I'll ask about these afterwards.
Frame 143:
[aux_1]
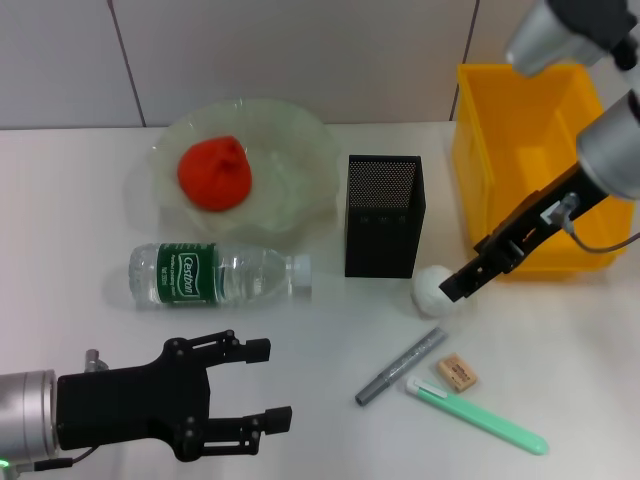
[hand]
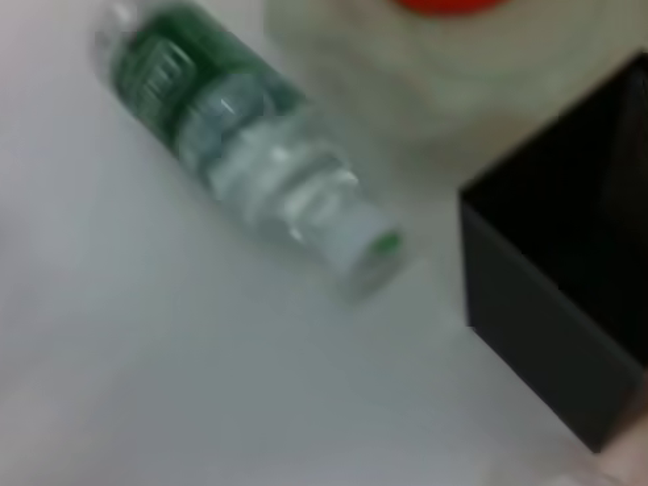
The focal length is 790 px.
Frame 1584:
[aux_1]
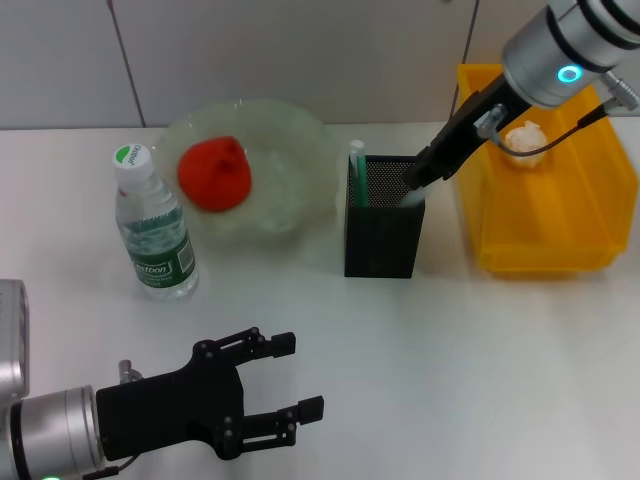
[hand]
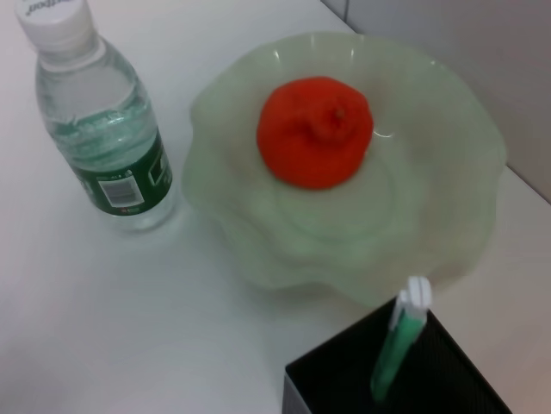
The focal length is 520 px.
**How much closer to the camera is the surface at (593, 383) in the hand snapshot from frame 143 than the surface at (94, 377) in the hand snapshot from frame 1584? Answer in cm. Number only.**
8.9

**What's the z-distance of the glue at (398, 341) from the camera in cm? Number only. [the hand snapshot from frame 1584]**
23.9

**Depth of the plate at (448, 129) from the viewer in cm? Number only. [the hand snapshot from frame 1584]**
37.7

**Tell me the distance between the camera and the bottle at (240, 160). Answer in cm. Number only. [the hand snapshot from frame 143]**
32.8

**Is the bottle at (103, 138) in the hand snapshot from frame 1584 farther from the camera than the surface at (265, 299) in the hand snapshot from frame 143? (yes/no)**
no

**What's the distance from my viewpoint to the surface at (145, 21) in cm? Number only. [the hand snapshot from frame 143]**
35.5

